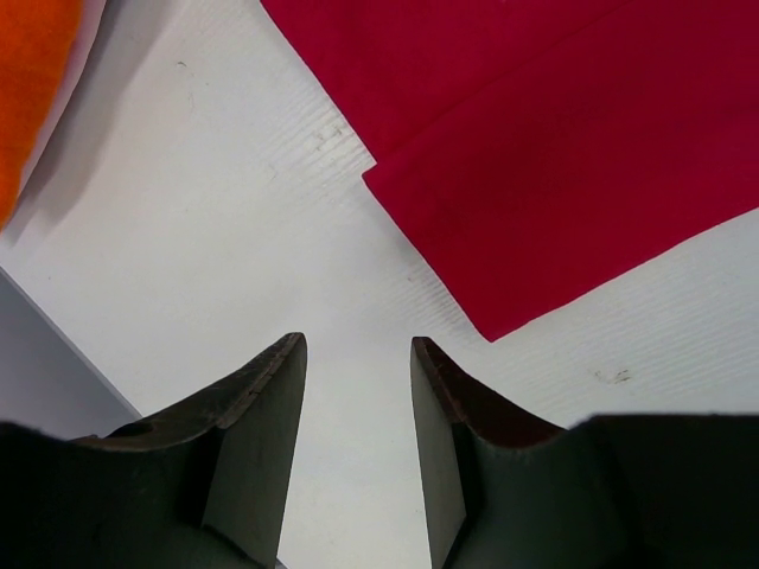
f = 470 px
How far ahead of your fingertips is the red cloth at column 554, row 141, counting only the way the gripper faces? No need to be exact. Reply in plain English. About 9 centimeters, forward only.
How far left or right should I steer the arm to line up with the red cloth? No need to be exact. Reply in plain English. 8 centimeters right.
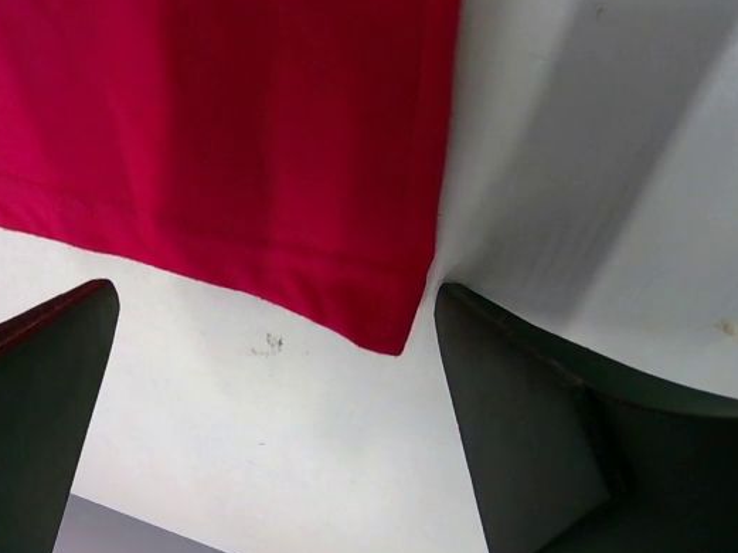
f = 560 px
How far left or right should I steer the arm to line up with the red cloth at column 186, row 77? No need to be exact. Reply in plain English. 2 centimeters left.
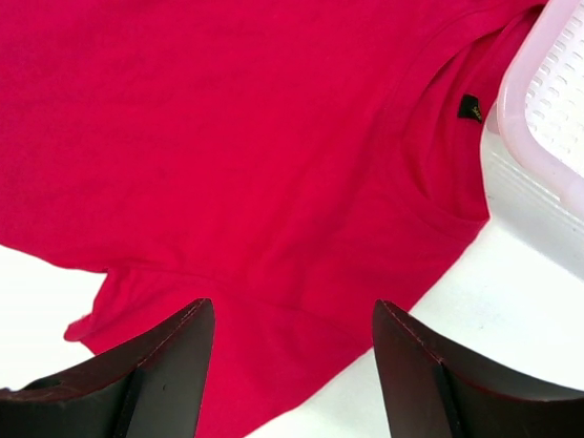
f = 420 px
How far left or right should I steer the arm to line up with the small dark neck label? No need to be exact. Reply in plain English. 12 centimeters right.
